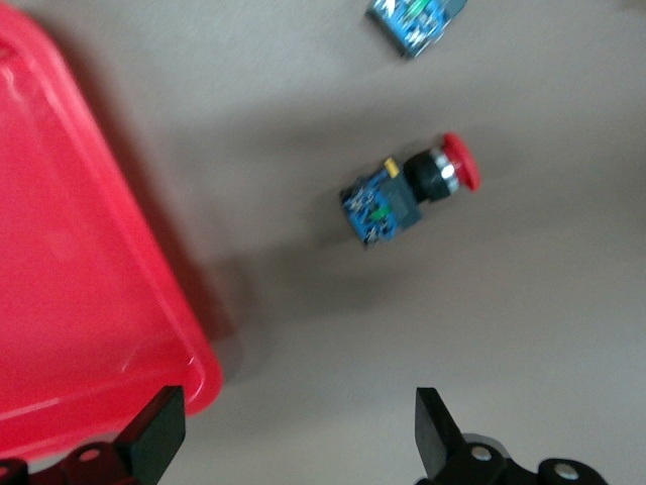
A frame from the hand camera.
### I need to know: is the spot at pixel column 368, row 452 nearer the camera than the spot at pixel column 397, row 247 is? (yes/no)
No

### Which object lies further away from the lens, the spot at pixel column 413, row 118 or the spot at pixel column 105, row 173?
Of the two, the spot at pixel column 413, row 118 and the spot at pixel column 105, row 173, the farther is the spot at pixel column 413, row 118.

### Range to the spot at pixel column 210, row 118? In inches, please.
Along the camera's viewing axis, the spot at pixel column 210, row 118 is 9.0 inches out.

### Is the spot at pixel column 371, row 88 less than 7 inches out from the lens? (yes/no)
No

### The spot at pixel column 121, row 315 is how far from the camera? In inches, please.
The spot at pixel column 121, row 315 sits 10.7 inches from the camera.

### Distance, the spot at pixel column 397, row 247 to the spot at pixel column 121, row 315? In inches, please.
As the crow flies, the spot at pixel column 397, row 247 to the spot at pixel column 121, row 315 is 7.8 inches.

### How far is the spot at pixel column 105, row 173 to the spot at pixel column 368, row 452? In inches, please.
The real-world distance between the spot at pixel column 105, row 173 and the spot at pixel column 368, row 452 is approximately 12.0 inches.

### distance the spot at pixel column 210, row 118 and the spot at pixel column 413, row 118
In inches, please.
In the real scene, the spot at pixel column 210, row 118 and the spot at pixel column 413, row 118 are separated by 4.8 inches, point to point.

